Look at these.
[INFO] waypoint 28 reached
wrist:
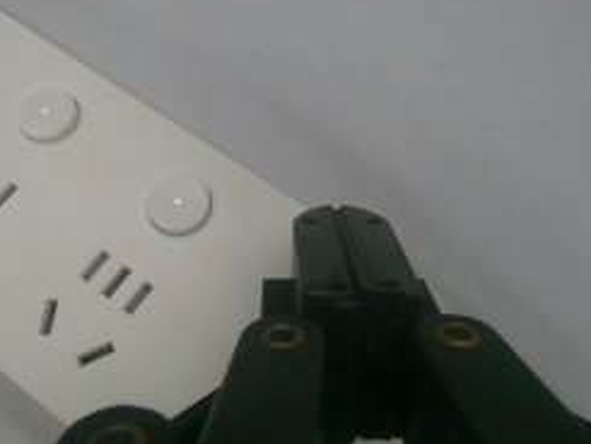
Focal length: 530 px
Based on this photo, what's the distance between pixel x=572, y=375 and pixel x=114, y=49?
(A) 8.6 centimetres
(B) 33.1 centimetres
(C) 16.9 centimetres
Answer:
C
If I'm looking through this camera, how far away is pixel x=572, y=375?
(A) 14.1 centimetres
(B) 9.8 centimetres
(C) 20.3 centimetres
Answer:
A
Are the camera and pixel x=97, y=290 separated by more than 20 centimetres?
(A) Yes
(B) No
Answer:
B
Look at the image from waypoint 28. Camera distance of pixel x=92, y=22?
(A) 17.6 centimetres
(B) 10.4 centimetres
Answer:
A
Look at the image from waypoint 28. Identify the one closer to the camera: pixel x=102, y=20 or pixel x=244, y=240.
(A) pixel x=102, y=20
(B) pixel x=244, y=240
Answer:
B
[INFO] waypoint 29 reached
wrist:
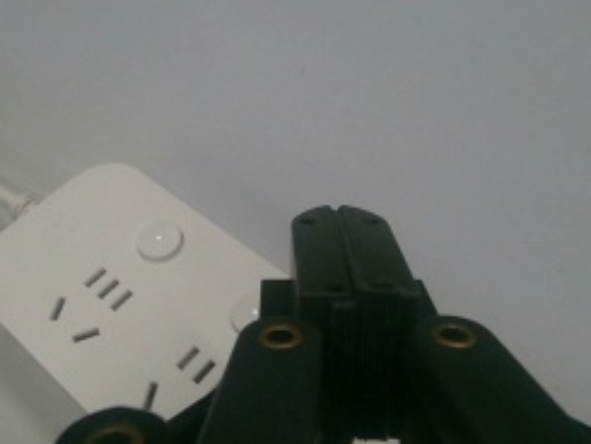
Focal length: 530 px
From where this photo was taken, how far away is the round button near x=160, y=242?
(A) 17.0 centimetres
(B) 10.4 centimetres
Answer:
A
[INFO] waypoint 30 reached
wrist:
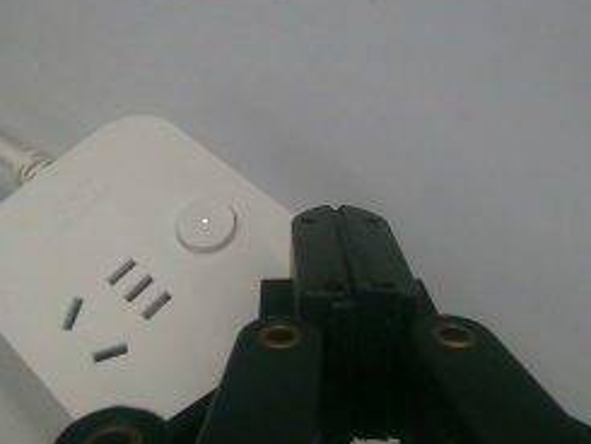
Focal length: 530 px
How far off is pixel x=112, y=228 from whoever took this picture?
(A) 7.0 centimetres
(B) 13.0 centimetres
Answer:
B
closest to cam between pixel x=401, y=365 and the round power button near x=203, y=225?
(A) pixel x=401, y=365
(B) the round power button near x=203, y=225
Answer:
A
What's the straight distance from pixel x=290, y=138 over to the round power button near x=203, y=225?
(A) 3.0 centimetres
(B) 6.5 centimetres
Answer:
B
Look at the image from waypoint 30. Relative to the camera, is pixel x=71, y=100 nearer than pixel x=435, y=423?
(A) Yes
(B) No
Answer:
B
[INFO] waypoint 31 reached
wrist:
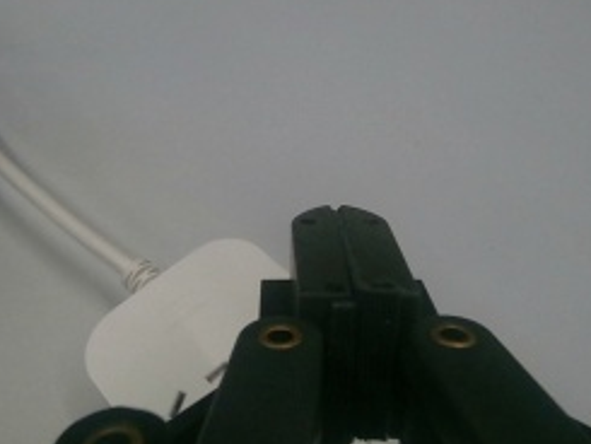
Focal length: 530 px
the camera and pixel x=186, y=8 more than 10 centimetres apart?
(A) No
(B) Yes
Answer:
B
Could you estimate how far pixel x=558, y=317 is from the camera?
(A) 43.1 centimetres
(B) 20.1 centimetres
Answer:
B
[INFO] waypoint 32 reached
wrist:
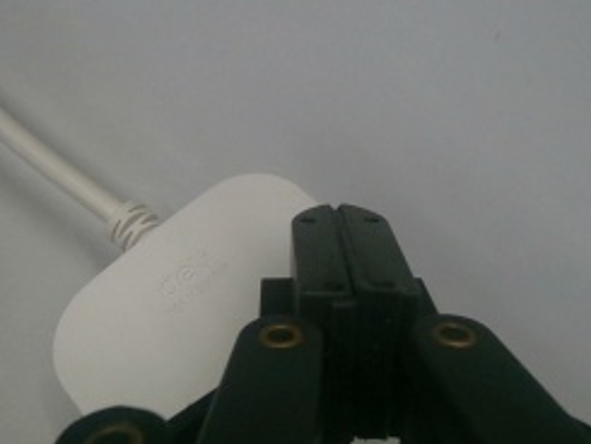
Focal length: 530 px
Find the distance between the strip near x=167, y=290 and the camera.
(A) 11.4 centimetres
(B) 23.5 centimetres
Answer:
A
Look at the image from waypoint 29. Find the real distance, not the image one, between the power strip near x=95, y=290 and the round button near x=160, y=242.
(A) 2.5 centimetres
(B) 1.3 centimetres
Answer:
A
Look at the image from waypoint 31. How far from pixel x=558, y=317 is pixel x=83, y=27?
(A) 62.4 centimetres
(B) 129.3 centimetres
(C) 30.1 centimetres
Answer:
C
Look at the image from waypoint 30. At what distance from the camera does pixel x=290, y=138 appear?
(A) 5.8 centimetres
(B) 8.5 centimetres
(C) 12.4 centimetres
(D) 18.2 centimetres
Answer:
D
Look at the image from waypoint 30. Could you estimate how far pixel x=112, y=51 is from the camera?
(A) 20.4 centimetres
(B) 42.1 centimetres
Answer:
A
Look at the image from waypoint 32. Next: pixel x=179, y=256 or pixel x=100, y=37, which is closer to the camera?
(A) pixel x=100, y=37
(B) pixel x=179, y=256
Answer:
B
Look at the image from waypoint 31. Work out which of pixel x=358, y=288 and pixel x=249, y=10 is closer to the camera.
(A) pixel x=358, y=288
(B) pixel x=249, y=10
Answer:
A
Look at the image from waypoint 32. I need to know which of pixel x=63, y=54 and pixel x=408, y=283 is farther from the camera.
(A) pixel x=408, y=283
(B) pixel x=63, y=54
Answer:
B
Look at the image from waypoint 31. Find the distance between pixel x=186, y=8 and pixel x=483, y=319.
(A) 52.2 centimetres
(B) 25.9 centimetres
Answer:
B
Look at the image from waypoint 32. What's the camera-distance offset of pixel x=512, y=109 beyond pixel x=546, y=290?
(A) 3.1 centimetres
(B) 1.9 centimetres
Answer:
A
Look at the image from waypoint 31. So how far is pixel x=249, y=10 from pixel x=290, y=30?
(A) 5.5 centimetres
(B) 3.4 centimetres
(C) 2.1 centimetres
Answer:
B
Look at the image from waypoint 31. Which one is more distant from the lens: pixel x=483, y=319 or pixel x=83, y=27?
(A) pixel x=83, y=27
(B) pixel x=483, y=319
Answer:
A
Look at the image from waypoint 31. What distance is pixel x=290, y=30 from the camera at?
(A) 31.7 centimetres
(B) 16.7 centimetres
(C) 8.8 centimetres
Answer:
A
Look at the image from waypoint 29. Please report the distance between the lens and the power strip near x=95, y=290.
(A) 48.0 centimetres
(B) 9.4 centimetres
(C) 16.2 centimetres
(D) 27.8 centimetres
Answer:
C
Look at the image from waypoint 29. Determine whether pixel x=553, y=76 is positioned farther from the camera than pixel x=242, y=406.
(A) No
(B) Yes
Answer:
B
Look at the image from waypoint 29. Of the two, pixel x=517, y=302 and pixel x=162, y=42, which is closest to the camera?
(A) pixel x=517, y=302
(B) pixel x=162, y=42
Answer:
A
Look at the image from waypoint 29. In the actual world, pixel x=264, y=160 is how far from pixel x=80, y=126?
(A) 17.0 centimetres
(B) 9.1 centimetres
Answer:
B
